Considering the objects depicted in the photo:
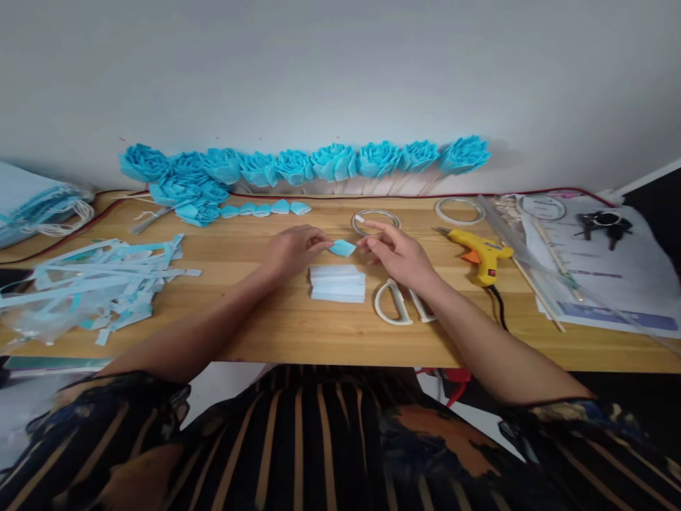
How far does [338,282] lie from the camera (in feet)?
1.074

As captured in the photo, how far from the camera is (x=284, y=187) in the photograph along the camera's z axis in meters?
0.457

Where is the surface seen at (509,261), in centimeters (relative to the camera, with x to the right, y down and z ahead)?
(28.2, 1.4, 39.0)

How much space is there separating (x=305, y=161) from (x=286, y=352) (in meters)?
0.372

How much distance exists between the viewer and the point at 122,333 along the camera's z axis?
291 mm

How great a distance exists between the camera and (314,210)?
43.1cm

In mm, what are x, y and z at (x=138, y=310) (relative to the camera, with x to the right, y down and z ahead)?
(-286, 103, 298)

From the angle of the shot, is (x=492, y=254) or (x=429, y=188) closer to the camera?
(x=492, y=254)

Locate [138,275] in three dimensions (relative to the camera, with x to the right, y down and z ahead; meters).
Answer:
(-0.300, 0.039, 0.312)

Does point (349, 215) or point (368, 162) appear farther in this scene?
point (349, 215)

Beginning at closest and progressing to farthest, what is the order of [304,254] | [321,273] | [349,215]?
[304,254]
[321,273]
[349,215]

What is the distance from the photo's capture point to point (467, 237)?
0.387 metres

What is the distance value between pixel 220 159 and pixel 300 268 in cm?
26.9

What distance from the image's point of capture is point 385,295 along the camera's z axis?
0.342 m

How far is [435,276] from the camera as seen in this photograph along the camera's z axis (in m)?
0.280

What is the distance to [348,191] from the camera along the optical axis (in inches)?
18.09

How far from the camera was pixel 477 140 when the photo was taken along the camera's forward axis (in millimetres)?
332

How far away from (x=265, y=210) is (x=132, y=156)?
202mm

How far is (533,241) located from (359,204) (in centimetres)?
31.3

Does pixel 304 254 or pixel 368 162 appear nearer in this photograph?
pixel 304 254

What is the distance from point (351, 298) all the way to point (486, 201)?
1.234 feet

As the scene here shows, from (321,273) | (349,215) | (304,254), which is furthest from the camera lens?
(349,215)

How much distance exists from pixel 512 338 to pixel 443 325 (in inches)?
2.67
